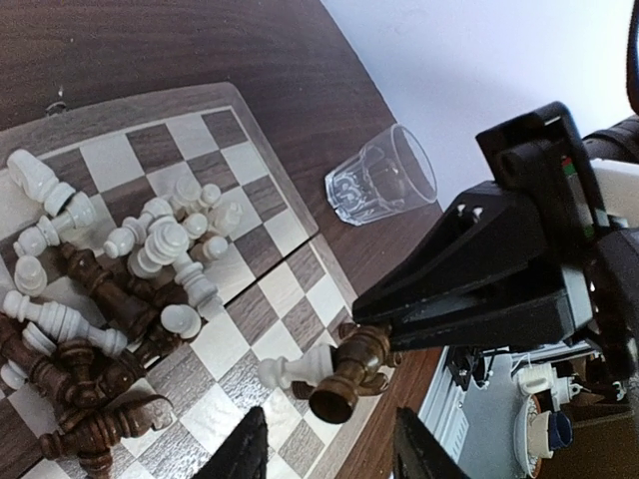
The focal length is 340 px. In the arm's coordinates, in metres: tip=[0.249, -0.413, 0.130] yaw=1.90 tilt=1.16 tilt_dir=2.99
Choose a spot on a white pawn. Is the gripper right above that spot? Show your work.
White pawn: pixel (283, 371)
Where the gripper would land: (332, 423)
Gap right in the picture ~ -0.003 m
Gap up in the picture ~ 0.018 m
Picture right, in the arm's axes = (cos(yaw), sin(yaw)) = (cos(1.90), sin(1.90)) = (-0.323, 0.946)
Picture up, in the arm's axes = (-sin(yaw), cos(yaw)) = (-0.946, -0.323)
Move = gap right * picture right + gap up * picture up = -0.003 * (-0.323, 0.946) + 0.018 * (-0.946, -0.323) = (-0.016, -0.009) m
Goal = tip + move = (0.249, -0.413) + (-0.016, -0.009) = (0.233, -0.422) m
Distance to move = sqrt((-0.016)**2 + (-0.009)**2) = 0.018 m
Lined up (within 0.02 m)? 0.018 < 0.02, so yes
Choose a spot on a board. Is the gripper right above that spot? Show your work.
Board: pixel (123, 152)
Where the gripper would land: (332, 423)
Gap right in the picture ~ -0.078 m
Gap up in the picture ~ 0.126 m
Picture right, in the arm's axes = (cos(yaw), sin(yaw)) = (cos(1.90), sin(1.90)) = (-0.323, 0.946)
Picture up, in the arm's axes = (-sin(yaw), cos(yaw)) = (-0.946, -0.323)
Move = gap right * picture right + gap up * picture up = -0.078 * (-0.323, 0.946) + 0.126 * (-0.946, -0.323) = (-0.094, -0.114) m
Goal = tip + move = (0.249, -0.413) + (-0.094, -0.114) = (0.155, -0.527) m
Distance to move = sqrt((-0.094)**2 + (-0.114)**2) = 0.148 m
Lined up (within 0.02 m)? 0.148 >= 0.02, so no
